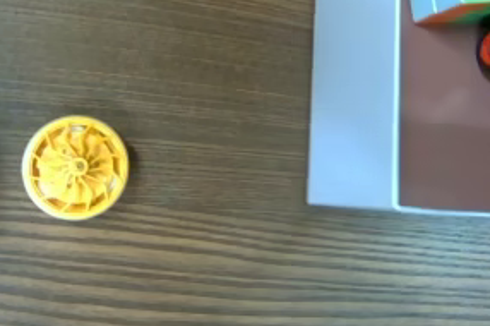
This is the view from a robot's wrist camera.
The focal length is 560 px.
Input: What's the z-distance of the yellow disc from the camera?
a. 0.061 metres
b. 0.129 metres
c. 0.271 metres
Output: c
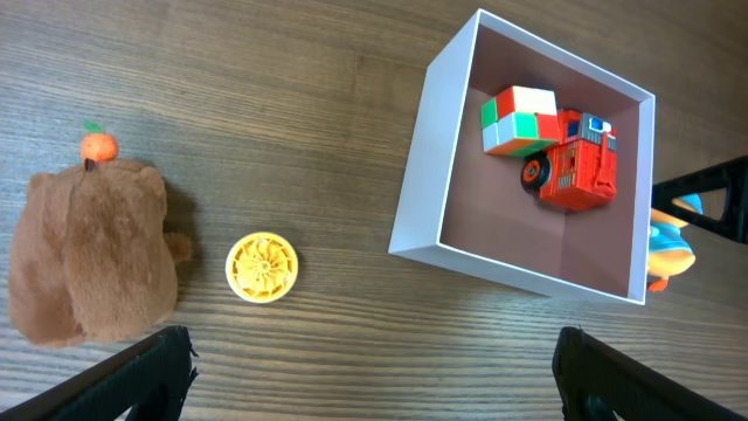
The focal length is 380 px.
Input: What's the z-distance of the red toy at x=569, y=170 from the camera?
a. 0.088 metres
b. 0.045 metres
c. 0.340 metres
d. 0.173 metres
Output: c
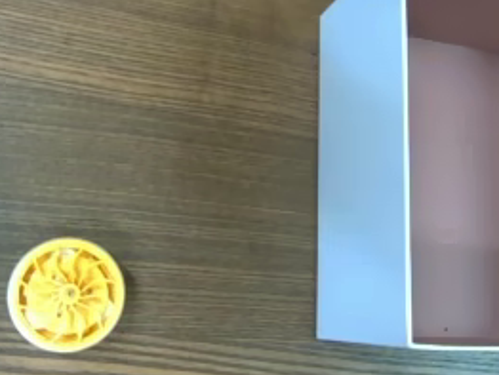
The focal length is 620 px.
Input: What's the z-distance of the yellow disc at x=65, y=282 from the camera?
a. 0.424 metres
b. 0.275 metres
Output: b
